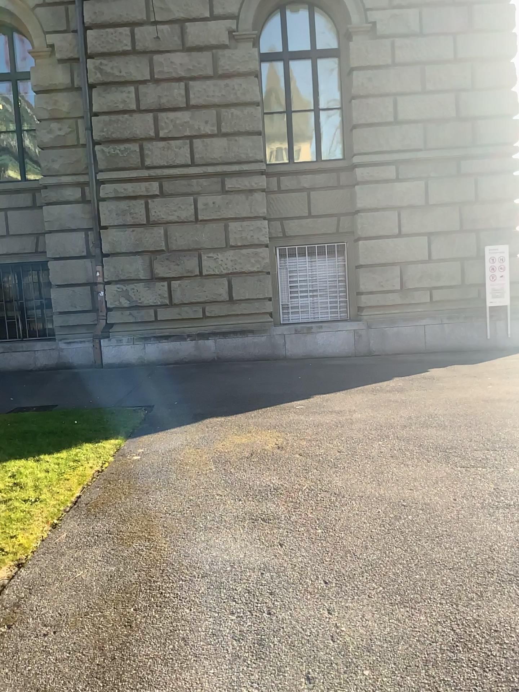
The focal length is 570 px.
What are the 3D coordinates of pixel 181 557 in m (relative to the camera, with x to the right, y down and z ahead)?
(-0.41, 1.16, 3.04)

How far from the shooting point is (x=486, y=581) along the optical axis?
2.67 meters

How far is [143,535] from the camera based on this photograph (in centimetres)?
333

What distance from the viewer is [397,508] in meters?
3.53

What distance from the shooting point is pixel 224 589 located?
2699 mm

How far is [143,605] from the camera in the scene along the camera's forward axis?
2604 millimetres

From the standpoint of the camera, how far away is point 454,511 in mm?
3449

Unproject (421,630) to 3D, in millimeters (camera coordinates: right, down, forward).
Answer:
(666, 1189, 2340)

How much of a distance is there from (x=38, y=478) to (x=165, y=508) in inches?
48.8

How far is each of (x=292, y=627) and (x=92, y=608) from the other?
0.92 metres

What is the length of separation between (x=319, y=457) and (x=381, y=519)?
1315 millimetres

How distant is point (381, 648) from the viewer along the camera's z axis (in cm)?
224

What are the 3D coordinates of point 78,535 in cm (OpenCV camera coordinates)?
(-106, 115, 336)

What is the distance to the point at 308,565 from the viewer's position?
2885 millimetres

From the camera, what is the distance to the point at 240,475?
4320mm
